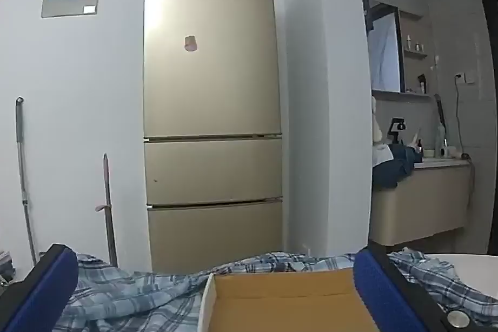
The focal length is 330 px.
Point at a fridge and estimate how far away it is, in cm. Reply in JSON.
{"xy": [211, 74], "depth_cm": 121.8}
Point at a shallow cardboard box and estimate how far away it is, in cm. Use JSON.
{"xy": [292, 321], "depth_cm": 37.7}
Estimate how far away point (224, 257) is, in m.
1.246
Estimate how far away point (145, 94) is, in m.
1.180
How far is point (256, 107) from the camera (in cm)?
125.3
